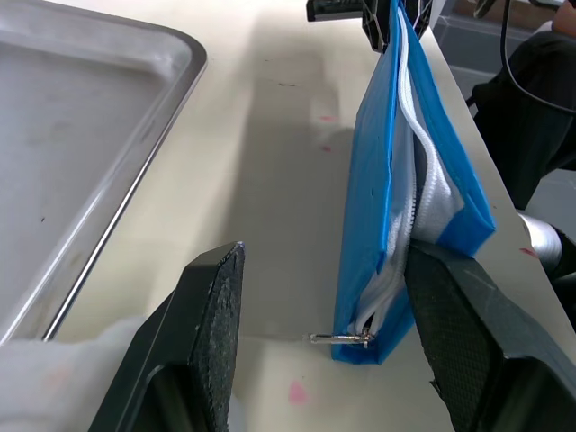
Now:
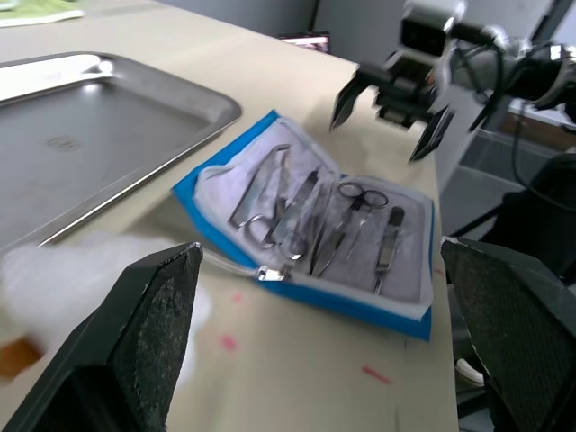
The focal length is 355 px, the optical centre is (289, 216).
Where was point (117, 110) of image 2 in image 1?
[9, 80]
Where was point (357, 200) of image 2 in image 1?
hidden
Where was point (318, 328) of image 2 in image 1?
[421, 404]
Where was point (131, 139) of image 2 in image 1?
[47, 129]
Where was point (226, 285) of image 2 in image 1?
[271, 369]
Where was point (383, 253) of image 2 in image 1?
hidden
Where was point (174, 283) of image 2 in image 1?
on the gripper
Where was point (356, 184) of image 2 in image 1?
hidden
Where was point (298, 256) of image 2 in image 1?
hidden
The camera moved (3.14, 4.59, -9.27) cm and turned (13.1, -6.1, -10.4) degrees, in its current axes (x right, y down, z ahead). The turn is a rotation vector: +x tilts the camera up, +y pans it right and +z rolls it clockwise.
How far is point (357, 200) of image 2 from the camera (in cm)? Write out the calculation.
Match in image 1: hidden, so can't triangulate
Estimated depth ≈ 31.1 cm
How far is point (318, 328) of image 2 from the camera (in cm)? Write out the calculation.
Match in image 1: (421, 404)
Lens distortion: small
Corrected for the turn = (421, 404) rotated by (-13.1, 6.1, 10.4) degrees = (441, 569)
Parallax in y = 569 - 328 = 241 px
Pixels from centre = 569 - 216 = 353 px
Depth = (focal length × move down - pixels from centre × move ahead) / parallax = (355 × 4.59 - 353 × (-9.27)) / 241 = (1629.45 - (-3272.31)) / 241 = 4901.76 / 241 = 20.3 cm
